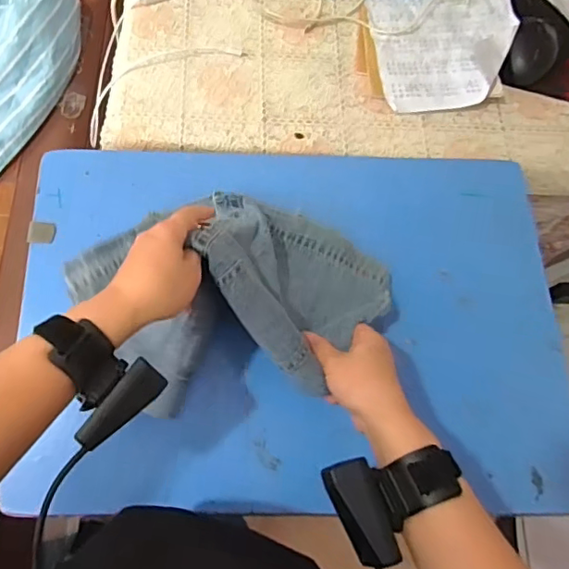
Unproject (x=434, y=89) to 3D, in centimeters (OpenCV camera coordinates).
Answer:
(20.2, -27.2, 74.7)

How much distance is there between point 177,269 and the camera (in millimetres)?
396

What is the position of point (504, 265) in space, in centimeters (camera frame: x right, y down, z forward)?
(24.4, -2.7, 65.2)

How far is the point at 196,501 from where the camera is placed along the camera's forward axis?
55.2 cm

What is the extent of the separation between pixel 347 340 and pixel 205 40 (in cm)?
46.7

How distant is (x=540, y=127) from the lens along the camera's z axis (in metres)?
0.76

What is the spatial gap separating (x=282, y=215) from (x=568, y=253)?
0.70 m

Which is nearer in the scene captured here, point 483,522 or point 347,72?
point 483,522

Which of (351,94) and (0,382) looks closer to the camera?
(0,382)

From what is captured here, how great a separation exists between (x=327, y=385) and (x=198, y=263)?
15.6cm

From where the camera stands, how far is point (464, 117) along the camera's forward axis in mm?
752

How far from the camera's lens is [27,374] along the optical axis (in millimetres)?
326

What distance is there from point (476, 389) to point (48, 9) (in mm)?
954

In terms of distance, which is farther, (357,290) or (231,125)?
(231,125)

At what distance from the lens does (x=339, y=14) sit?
75.8 cm

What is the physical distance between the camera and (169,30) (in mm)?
705

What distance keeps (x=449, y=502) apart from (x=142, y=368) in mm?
235

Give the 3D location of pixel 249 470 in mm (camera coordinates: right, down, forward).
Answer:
(-40, 184, 569)

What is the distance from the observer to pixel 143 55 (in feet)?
2.26

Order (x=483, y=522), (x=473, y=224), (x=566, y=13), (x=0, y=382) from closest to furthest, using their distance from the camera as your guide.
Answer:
(x=0, y=382) → (x=483, y=522) → (x=473, y=224) → (x=566, y=13)

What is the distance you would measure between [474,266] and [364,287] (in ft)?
0.47

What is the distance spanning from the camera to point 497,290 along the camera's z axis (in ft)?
2.13

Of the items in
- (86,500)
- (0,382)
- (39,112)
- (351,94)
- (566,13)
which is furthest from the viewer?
(39,112)
